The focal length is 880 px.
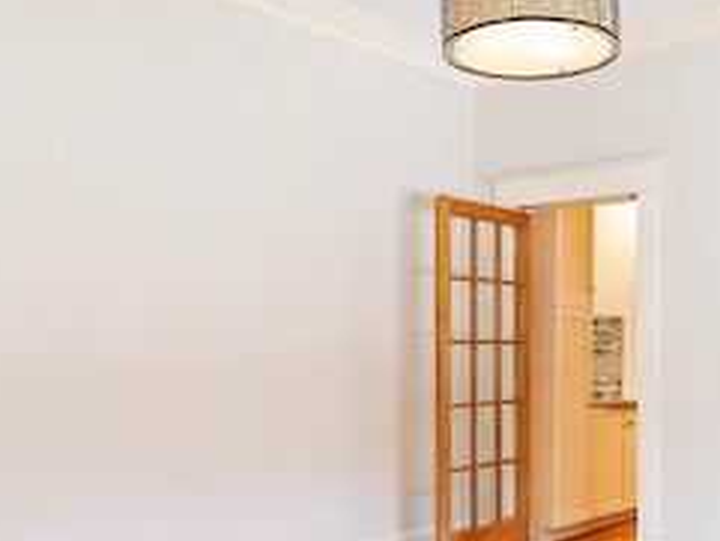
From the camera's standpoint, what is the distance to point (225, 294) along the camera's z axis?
13.6ft

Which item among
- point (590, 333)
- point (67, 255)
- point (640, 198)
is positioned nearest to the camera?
point (67, 255)

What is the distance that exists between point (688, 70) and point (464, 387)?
81.2 inches

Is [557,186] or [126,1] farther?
[557,186]

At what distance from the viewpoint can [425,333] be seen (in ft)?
16.3

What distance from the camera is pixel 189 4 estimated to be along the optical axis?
13.6 ft

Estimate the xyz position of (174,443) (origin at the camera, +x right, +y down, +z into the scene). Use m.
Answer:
(-0.74, 0.74, 3.90)

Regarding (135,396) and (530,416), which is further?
(530,416)

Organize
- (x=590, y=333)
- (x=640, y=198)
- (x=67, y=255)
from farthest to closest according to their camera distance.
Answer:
(x=590, y=333), (x=640, y=198), (x=67, y=255)

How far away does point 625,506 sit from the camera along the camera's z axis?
5816 mm

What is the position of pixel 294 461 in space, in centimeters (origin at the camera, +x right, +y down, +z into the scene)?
(-29, 92, 430)

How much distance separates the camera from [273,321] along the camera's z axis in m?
4.30

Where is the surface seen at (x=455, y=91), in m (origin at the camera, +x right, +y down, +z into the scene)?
(0.58, -1.02, 5.22)

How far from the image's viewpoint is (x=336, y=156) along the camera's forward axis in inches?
182

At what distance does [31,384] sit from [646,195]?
9.41ft

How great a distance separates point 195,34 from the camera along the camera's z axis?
4.15m

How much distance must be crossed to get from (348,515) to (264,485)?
0.55 metres

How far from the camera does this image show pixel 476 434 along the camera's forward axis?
4853mm

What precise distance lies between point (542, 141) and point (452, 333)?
117 cm

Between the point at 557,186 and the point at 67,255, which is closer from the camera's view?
the point at 67,255

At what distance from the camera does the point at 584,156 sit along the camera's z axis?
4.68 meters

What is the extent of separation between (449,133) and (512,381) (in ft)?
4.85

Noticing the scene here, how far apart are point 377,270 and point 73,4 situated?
1798 mm
